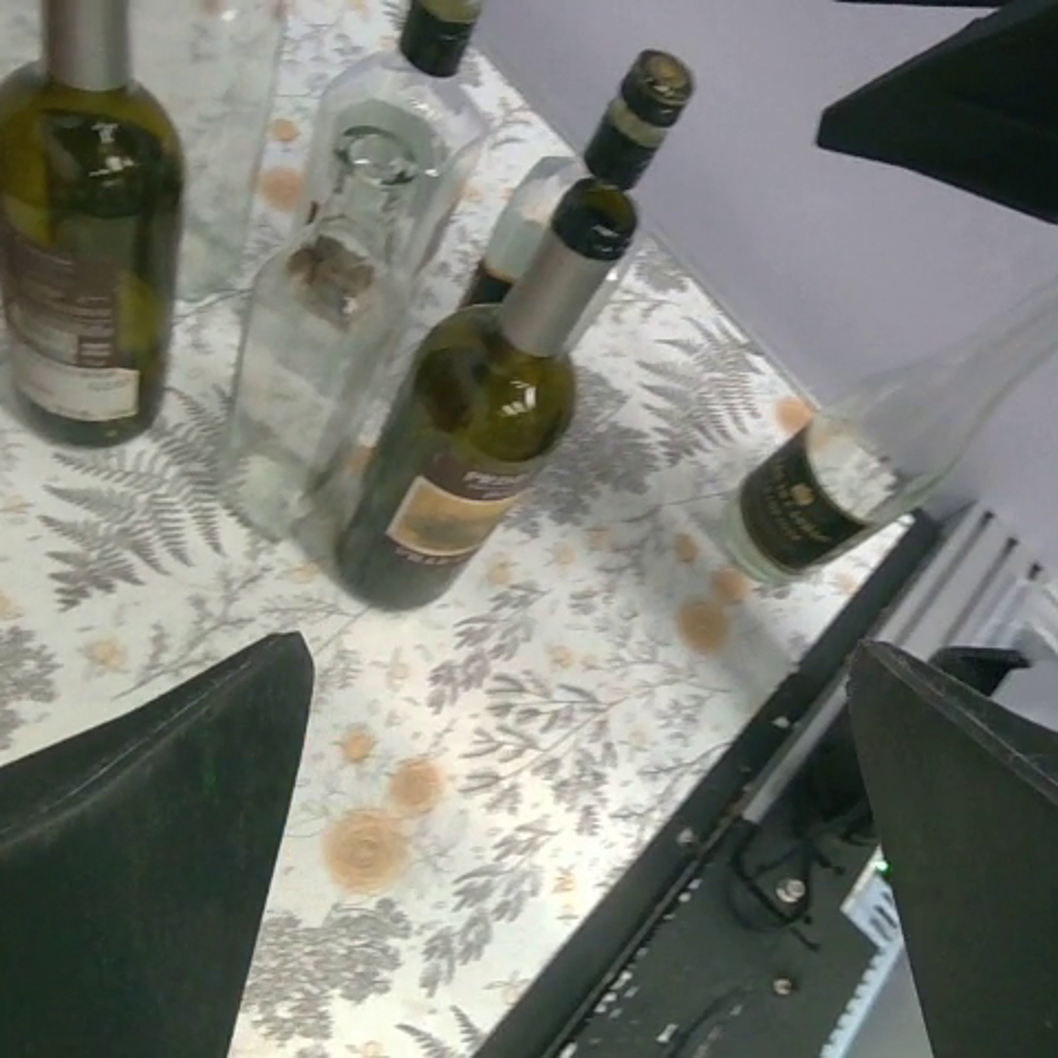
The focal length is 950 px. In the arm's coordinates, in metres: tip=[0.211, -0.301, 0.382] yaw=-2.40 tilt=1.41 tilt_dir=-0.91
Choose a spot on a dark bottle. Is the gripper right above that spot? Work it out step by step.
Dark bottle: at (649, 104)
Spot straight below the gripper: (251, 938)
Gap right in the image ~ 0.070 m
Gap up in the image ~ 0.297 m
Image right, in the arm's axes = (cos(yaw), sin(yaw)) = (cos(-2.40), sin(-2.40)) = (-0.737, -0.675)
Image up, in the arm's axes = (-sin(yaw), cos(yaw)) = (0.675, -0.737)
Move = gap right * image right + gap up * image up = 0.070 * (-0.737, -0.675) + 0.297 * (0.675, -0.737) = (0.149, -0.266) m
Target = tip + move = (0.211, -0.301) + (0.149, -0.266) = (0.360, -0.567) m
Distance to move = sqrt(0.149**2 + (-0.266)**2) = 0.305 m
Lined up (within 0.02 m)? 0.305 >= 0.02, so no
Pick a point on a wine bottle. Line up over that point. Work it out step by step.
Wine bottle: at (82, 153)
Spot straight below the gripper: (251, 938)
Gap right in the image ~ -0.132 m
Gap up in the image ~ 0.243 m
Image right, in the arm's axes = (cos(yaw), sin(yaw)) = (cos(-2.40), sin(-2.40)) = (-0.737, -0.675)
Image up, in the arm's axes = (-sin(yaw), cos(yaw)) = (0.675, -0.737)
Move = gap right * image right + gap up * image up = -0.132 * (-0.737, -0.675) + 0.243 * (0.675, -0.737) = (0.261, -0.090) m
Target = tip + move = (0.211, -0.301) + (0.261, -0.090) = (0.472, -0.391) m
Distance to move = sqrt(0.261**2 + (-0.090)**2) = 0.276 m
Lined up before the move (within 0.02 m)? 0.276 >= 0.02, so no
